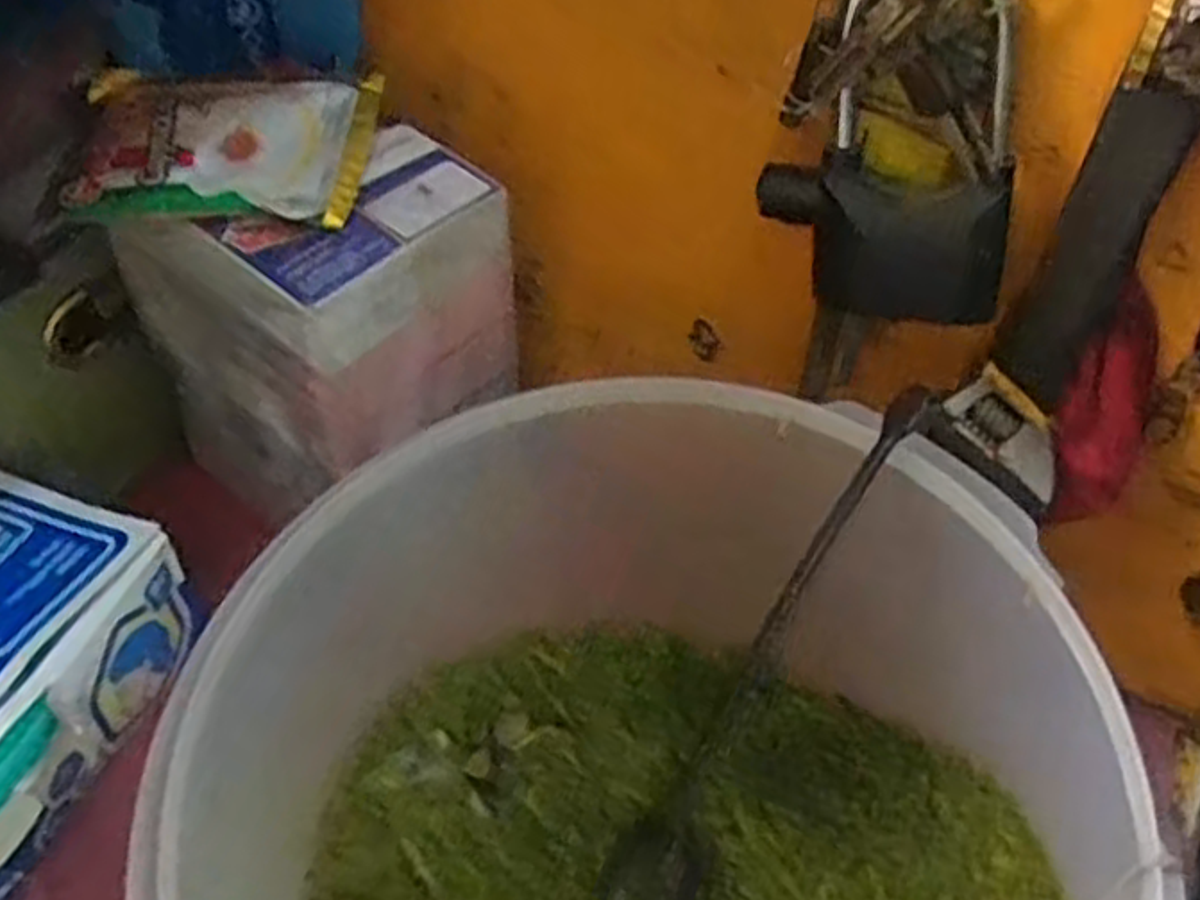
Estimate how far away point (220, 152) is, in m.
0.46
